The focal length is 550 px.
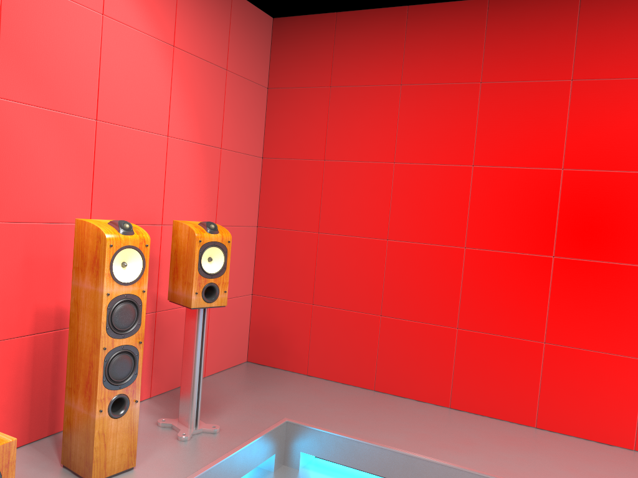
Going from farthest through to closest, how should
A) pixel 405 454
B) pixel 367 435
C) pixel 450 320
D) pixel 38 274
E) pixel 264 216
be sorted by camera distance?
pixel 264 216 → pixel 450 320 → pixel 367 435 → pixel 405 454 → pixel 38 274

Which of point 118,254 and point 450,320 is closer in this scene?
point 118,254

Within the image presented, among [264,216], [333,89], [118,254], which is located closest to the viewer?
[118,254]

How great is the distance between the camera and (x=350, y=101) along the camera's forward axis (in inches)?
145

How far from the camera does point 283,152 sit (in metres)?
3.92

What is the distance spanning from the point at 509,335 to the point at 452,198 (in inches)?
35.0

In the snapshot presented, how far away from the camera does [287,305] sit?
3921 mm

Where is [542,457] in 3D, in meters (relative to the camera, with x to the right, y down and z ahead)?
(1.14, 1.11, 2.81)

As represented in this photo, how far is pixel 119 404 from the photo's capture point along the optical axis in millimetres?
2288

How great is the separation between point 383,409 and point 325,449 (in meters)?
0.53

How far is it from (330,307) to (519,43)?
6.63 feet

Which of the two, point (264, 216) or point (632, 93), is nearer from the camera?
point (632, 93)

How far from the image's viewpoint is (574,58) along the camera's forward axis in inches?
122

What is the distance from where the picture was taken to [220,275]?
2.72m

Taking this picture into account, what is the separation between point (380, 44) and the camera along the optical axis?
359 cm

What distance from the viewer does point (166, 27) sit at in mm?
3012

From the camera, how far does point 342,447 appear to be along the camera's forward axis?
2.87 meters

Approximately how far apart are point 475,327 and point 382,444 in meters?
0.97

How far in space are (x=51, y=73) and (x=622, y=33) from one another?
9.49 feet

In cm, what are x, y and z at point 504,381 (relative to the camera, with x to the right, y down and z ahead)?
(110, 84, 328)

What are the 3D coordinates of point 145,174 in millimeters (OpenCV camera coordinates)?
(-935, -347, 2976)

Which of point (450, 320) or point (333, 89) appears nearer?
point (450, 320)

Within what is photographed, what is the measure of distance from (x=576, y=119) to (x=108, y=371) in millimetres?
2722
